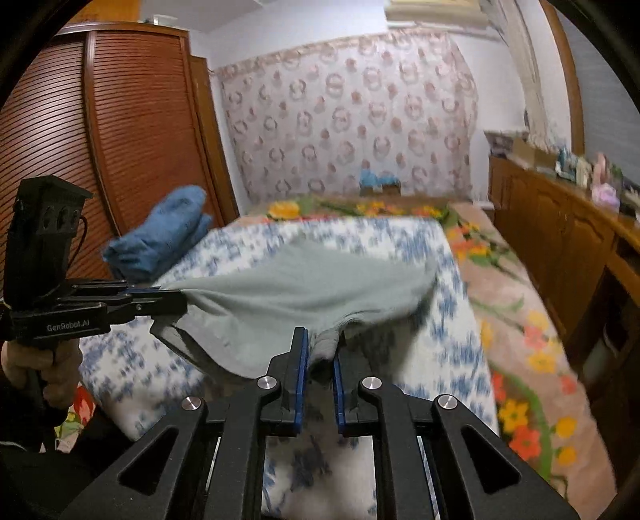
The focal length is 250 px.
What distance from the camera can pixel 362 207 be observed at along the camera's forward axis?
4.182 ft

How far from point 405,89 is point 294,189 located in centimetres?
132.6

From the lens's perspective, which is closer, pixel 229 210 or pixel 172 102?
pixel 172 102

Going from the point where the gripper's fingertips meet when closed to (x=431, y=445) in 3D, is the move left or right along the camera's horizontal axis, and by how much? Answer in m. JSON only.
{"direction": "right", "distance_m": 0.037}

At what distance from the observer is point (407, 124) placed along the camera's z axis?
1723 mm

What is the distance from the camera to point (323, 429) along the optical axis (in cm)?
17.1

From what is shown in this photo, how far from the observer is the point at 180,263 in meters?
0.49

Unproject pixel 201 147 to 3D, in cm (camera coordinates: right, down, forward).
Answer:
(-68.5, -78.4, 133.6)

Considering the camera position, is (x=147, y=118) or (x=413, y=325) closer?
(x=413, y=325)

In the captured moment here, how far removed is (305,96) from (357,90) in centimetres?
43.1

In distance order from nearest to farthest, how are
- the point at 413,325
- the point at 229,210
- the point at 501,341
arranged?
the point at 413,325 < the point at 501,341 < the point at 229,210

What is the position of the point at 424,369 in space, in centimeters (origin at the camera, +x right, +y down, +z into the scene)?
(9.5, 8.0, 19.3)

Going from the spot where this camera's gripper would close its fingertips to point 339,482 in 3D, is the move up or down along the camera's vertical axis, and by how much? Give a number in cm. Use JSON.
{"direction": "down", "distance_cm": 10.3}

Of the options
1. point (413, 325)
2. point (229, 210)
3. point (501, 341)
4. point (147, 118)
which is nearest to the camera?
point (413, 325)

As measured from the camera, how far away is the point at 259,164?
211.0 centimetres

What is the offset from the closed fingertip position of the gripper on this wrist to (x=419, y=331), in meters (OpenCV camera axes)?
(0.103, 0.019, 0.100)

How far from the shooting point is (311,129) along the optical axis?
1890 millimetres

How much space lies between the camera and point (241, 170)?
2.15 m

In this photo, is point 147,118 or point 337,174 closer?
point 147,118

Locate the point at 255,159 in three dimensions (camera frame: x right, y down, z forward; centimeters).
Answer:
(-51.2, -102.8, 209.0)

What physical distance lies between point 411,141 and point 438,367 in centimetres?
210.3

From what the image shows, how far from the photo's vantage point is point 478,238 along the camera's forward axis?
0.89m

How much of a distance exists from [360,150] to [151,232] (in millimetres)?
1880

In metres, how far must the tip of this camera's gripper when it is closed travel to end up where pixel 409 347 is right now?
0.13

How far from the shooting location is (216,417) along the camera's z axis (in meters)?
0.07

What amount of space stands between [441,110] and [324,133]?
1020mm

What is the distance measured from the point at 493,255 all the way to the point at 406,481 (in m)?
0.97
